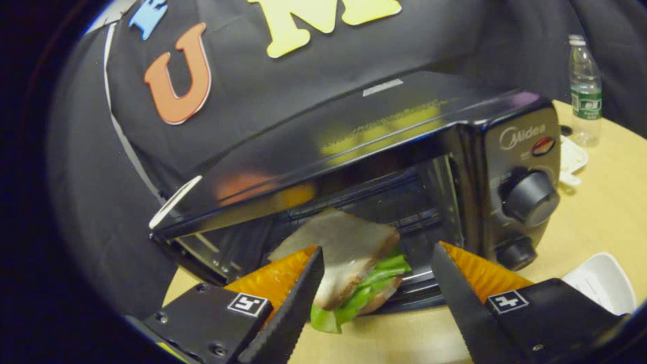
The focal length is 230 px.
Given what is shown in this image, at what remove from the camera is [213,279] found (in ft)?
0.61

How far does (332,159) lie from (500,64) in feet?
1.90

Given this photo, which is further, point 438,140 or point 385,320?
point 385,320

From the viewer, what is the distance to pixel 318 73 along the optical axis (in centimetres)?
46.8

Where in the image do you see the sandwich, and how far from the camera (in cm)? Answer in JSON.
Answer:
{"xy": [352, 268], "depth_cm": 18.8}

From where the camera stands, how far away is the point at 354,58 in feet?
1.42

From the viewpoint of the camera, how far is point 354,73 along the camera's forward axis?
1.482 feet

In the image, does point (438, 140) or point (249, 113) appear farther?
point (249, 113)

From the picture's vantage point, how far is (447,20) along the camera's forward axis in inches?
12.65

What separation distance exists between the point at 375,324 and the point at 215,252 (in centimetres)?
18.3

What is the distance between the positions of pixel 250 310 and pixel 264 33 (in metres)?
0.60

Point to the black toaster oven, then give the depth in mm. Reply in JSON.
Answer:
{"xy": [408, 144], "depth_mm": 87}

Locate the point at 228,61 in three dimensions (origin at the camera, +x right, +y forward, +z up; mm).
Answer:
(-281, 480, 352)

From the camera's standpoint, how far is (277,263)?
0.407ft

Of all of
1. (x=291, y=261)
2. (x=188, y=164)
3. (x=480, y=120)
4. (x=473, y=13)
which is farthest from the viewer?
(x=188, y=164)

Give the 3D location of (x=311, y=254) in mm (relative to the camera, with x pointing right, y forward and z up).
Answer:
(-9, 137, -54)

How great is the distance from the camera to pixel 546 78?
0.31 m

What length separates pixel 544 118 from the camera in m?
0.06

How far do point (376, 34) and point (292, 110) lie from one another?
0.29 m
